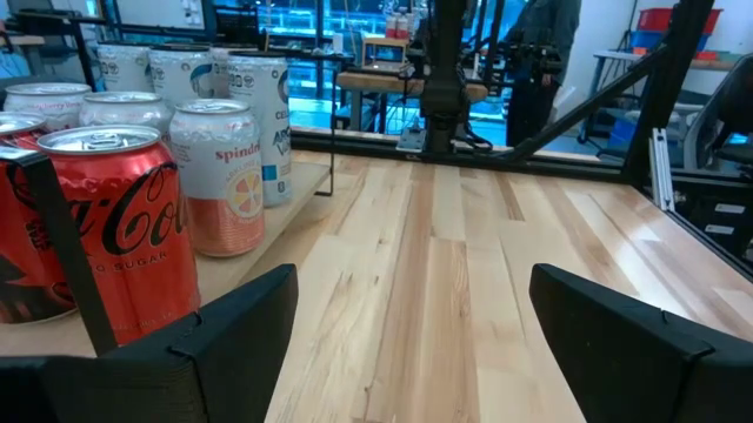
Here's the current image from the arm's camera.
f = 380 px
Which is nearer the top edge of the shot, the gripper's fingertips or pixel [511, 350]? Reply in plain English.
The gripper's fingertips are nearer the top of the shot than pixel [511, 350].

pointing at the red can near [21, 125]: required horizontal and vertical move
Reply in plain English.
Lining the jaws up with the red can near [21, 125] requires a translation of 20.7 cm left and 3.1 cm up.

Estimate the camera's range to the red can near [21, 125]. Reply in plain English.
The distance from the camera to the red can near [21, 125] is 20.7 cm.

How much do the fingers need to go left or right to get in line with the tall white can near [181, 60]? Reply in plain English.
The sideways correction needed to align the end effector with the tall white can near [181, 60] is 19.8 cm left.

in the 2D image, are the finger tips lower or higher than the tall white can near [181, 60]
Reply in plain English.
In the 2D image, the finger tips appear lower than the tall white can near [181, 60].

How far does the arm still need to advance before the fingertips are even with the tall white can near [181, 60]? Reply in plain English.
The forward distance from the fingertips along the gripper's axis to the tall white can near [181, 60] is 28.8 cm.

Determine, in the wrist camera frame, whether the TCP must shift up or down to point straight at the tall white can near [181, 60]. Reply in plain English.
Seen from the hand camera, aiming at the tall white can near [181, 60] calls for a shift up.

